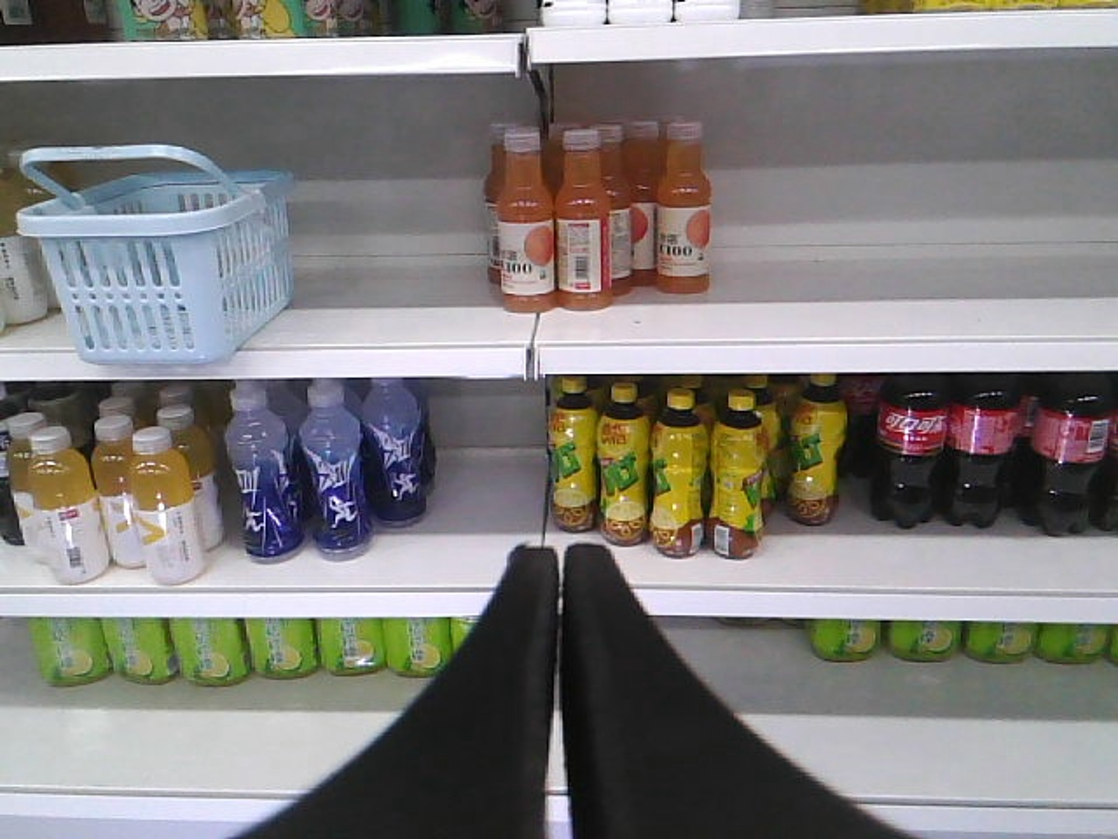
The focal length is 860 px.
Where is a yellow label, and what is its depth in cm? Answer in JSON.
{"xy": [816, 423], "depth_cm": 104.2}
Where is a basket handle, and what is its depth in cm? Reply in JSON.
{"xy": [222, 179], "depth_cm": 83.0}
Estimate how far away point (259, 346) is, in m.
0.901
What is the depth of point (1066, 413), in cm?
100.2
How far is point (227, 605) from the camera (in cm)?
101.3
